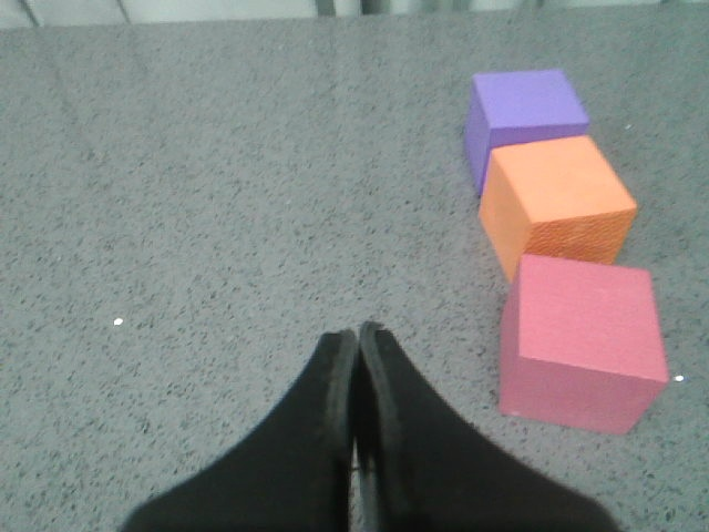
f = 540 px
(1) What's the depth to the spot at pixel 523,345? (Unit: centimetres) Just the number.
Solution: 23.7
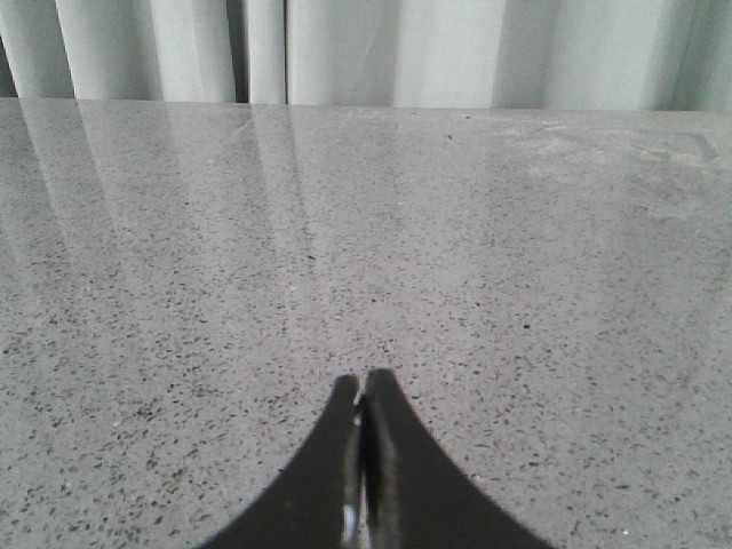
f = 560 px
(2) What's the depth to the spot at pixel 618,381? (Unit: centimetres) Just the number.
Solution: 23.2
